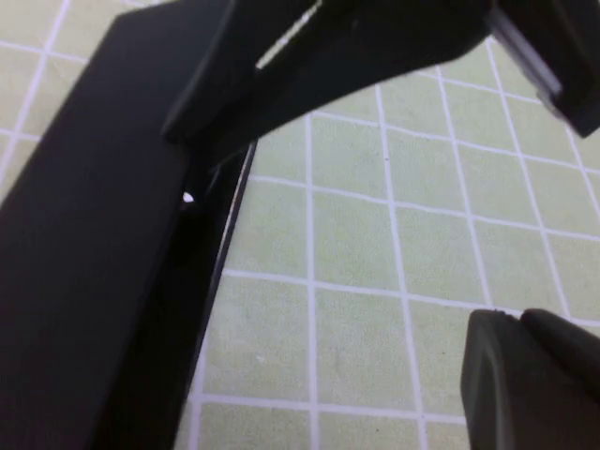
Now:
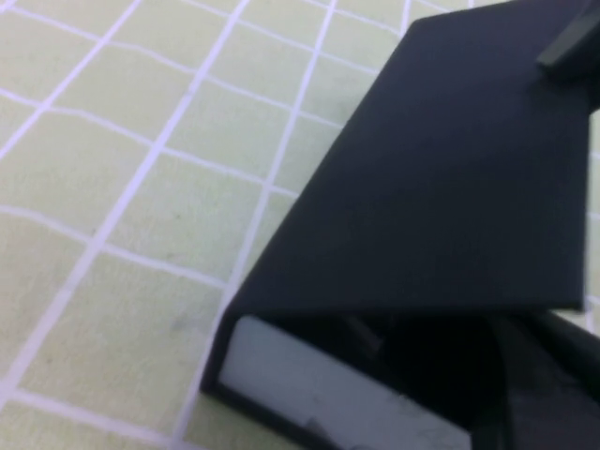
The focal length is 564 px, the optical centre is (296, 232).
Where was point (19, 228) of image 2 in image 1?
out of view
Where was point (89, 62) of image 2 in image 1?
out of view
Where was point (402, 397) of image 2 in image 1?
out of view
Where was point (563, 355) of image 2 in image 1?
on the gripper
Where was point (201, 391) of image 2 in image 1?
out of view
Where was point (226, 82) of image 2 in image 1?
out of view
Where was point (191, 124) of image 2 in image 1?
out of view
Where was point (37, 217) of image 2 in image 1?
out of view
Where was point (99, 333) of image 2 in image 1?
out of view
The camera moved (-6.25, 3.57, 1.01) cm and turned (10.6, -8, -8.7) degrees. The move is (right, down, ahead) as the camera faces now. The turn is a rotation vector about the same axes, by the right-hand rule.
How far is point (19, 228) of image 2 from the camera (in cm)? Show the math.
In image 1: out of view, so can't triangulate
Estimated depth ≈ 15.9 cm
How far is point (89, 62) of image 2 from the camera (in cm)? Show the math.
In image 1: out of view, so can't triangulate
Estimated depth ≈ 21.5 cm
